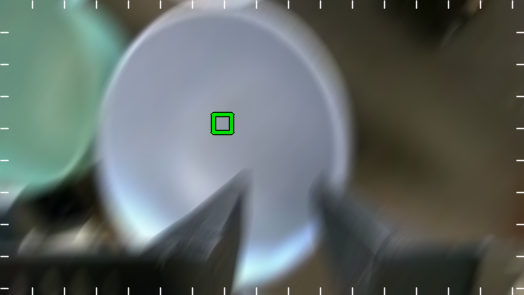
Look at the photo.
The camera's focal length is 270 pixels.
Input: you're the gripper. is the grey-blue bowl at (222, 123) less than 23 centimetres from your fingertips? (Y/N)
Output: Y
